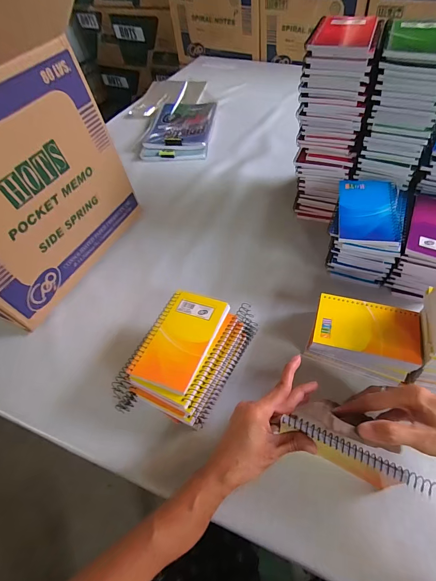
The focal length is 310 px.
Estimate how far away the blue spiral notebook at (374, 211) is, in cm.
46.3
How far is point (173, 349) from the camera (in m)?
0.404
